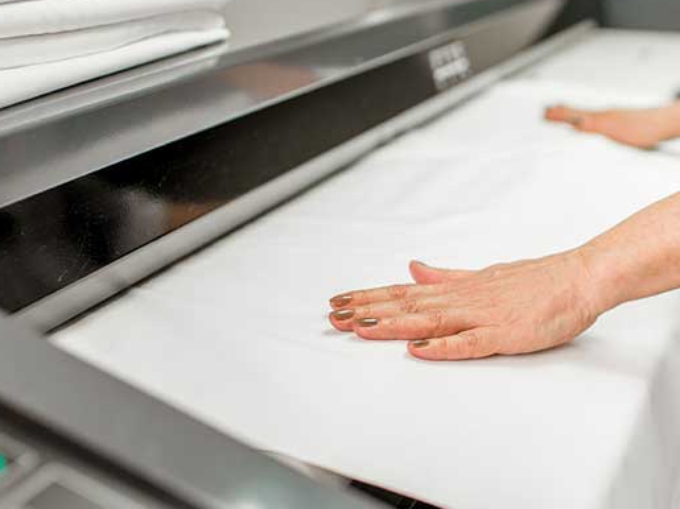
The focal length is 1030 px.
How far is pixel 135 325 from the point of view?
32.6 inches

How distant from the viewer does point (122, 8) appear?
2.92 ft

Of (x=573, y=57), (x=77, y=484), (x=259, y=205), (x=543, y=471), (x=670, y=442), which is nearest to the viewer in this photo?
(x=77, y=484)

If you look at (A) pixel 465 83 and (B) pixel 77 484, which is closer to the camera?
(B) pixel 77 484

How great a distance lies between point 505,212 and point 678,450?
0.37 metres

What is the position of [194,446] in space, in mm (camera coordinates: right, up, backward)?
(-67, -89, -485)

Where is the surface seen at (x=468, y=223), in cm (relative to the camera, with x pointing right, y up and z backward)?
(13, 3, -106)

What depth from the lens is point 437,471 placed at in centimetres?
63

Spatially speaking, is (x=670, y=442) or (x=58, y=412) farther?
(x=670, y=442)

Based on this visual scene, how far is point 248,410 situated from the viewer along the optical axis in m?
0.70

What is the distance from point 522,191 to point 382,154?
211 mm

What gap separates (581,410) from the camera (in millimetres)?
708

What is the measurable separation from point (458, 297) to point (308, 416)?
0.59 ft

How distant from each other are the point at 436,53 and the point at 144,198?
67 cm

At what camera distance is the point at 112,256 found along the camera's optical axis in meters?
0.85

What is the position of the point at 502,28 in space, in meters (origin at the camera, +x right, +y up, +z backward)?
(0.27, 0.38, -1.70)

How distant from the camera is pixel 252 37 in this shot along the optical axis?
1110mm

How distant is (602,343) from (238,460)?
428 mm

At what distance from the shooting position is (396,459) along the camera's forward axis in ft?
2.12

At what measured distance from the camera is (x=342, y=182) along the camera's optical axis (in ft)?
3.92

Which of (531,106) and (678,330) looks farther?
(531,106)

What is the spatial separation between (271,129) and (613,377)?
0.46m

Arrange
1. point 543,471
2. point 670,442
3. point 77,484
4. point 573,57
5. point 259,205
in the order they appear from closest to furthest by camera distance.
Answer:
point 77,484, point 543,471, point 670,442, point 259,205, point 573,57
